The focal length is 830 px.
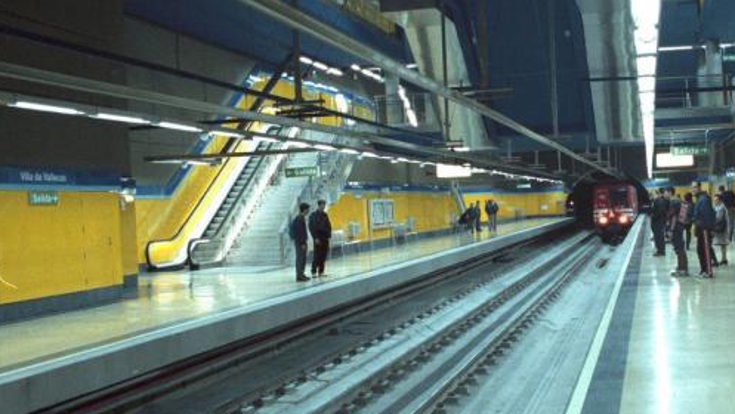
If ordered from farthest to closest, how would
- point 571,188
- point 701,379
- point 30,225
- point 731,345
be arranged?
point 571,188
point 30,225
point 731,345
point 701,379

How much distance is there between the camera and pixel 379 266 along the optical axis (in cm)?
1778

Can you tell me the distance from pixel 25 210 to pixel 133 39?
6768 millimetres

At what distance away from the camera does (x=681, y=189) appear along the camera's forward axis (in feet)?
174

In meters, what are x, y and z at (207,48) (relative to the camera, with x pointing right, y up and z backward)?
(-3.94, 3.95, -21.03)

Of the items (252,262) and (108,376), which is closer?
(108,376)

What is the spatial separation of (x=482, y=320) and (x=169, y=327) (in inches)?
210

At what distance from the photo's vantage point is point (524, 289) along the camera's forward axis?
17.5 meters

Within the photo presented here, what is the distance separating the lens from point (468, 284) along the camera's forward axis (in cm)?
1867

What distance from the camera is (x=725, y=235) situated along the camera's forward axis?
52.7ft

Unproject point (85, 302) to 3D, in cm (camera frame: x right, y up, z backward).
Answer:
(-436, -149, -1319)

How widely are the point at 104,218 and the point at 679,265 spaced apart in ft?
31.6

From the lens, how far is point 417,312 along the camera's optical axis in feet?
46.1

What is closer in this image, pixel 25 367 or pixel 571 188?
pixel 25 367

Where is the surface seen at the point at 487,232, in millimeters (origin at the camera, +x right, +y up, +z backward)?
(5154, -1111, -35095)

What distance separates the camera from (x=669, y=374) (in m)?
6.43

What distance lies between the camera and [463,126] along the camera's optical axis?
2536 cm

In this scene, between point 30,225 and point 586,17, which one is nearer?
point 30,225

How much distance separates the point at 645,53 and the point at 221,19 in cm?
971

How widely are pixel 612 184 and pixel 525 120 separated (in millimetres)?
5075

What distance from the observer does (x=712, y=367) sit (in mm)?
6608

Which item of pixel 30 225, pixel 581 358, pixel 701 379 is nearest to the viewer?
pixel 701 379

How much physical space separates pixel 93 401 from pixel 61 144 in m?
6.37
